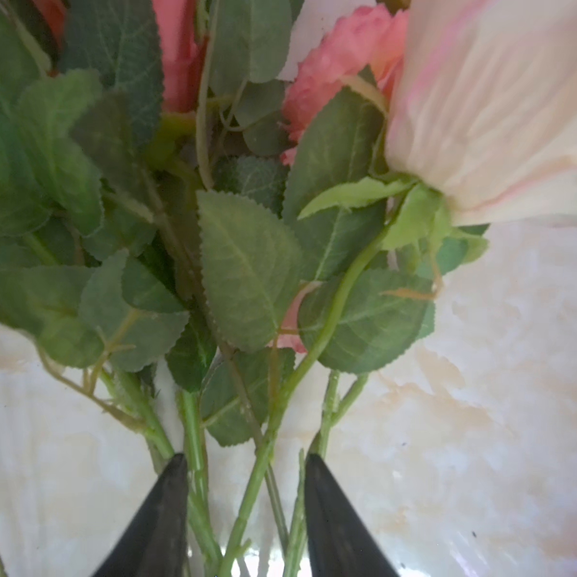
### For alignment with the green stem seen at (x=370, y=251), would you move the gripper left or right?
From what I can see, right.

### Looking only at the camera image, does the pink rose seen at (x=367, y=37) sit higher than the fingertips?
Yes.

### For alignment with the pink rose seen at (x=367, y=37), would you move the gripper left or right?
From what I can see, right.

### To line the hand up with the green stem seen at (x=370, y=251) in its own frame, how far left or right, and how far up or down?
Shift 0.039 m to the right and 0.054 m up.

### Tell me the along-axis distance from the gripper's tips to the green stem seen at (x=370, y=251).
Estimated 0.029 m.

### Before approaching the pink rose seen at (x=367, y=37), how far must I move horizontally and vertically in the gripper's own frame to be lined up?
The alignment correction needed for the pink rose seen at (x=367, y=37) in the gripper frame is 0.042 m to the right and 0.109 m up.

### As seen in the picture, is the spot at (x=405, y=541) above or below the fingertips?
The spot at (x=405, y=541) appears below the fingertips in the picture.

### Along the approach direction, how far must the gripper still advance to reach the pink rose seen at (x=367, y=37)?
Close to 0.066 m.

